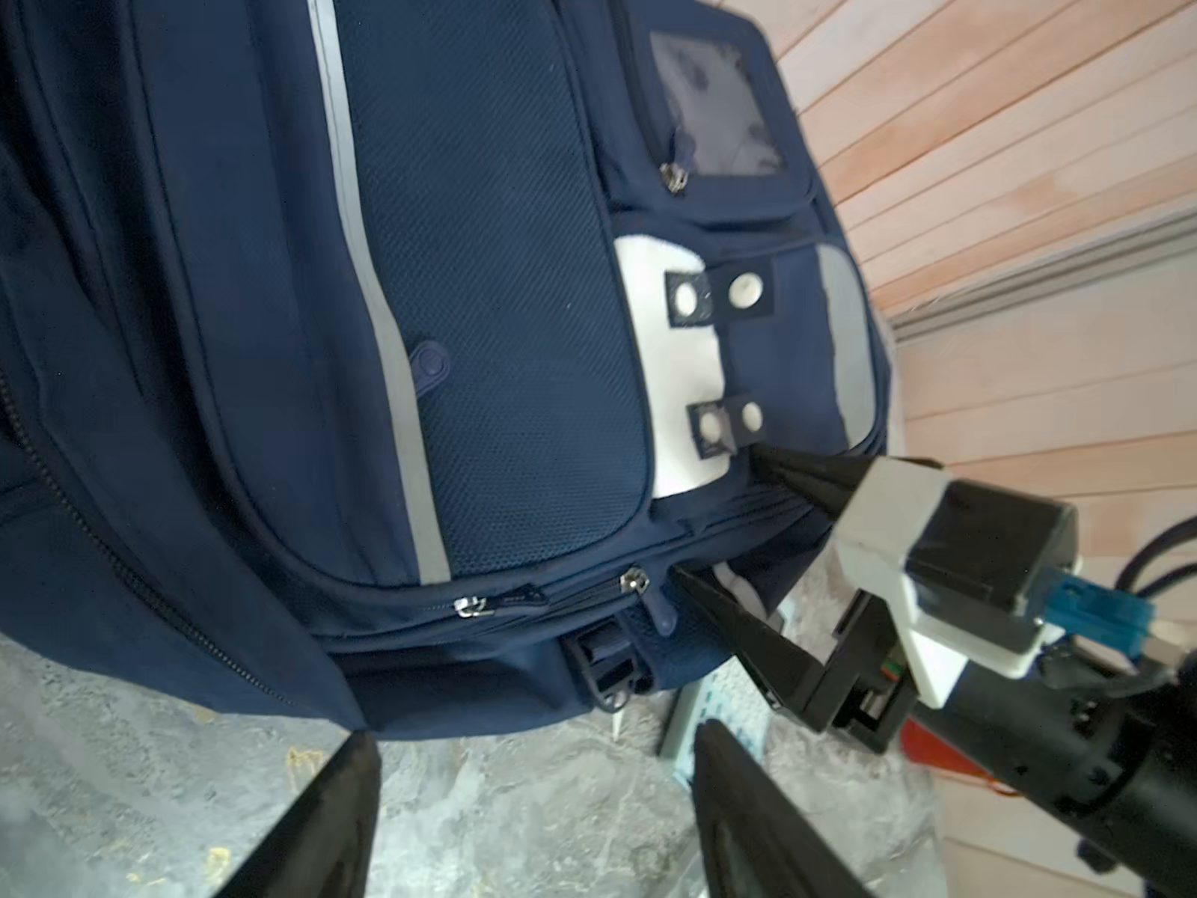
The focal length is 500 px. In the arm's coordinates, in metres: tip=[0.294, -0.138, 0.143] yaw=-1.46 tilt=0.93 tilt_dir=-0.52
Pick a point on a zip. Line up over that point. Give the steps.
Zip: at (129, 578)
Going straight down, the gripper lands at: (347, 683)
Offset right in the picture ≈ -0.063 m
Offset up in the picture ≈ 0.031 m
Picture right, in the arm's axes = (cos(yaw), sin(yaw)) = (cos(-1.46), sin(-1.46)) = (0.111, -0.994)
Picture up, in the arm's axes = (-sin(yaw), cos(yaw)) = (0.994, 0.111)
Move = offset right × picture right + offset up × picture up = -0.063 × (0.111, -0.994) + 0.031 × (0.994, 0.111) = (0.024, 0.066) m
Goal = tip + move = (0.294, -0.138) + (0.024, 0.066) = (0.318, -0.072) m
Distance to move = √(0.024² + 0.066²) = 0.070 m
Lined up before the move (within 0.02 m)? 0.070 ≥ 0.02, so no
